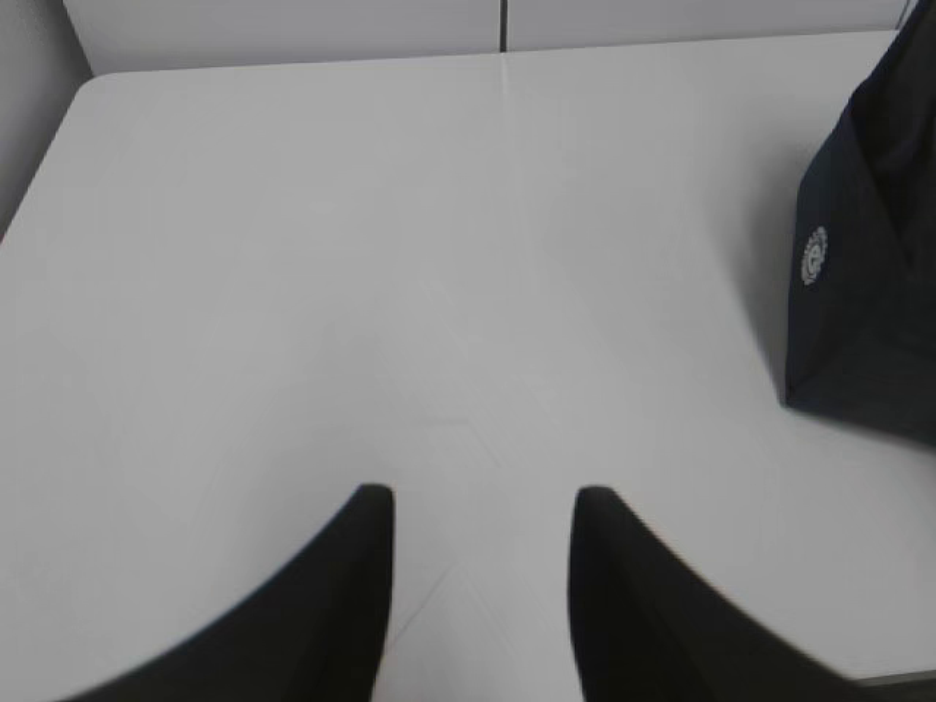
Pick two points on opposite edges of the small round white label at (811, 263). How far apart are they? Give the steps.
Actual size ~ 3.6 cm
Opposite edges: (806, 286), (821, 225)
Size in pixels = sqrt((821 - 806)**2 + (286 - 225)**2) = 63 px
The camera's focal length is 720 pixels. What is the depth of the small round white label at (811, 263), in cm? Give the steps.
Depth = focal length * actual size / size in pixels = 720 * 3.6 / 63 = 41.1 cm
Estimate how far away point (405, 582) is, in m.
0.349
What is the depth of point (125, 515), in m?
0.374
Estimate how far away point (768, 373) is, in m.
0.436
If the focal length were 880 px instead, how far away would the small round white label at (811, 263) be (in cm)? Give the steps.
Depth = focal length * actual size / size in pixels = 880 * 3.6 / 63 = 50.3 cm
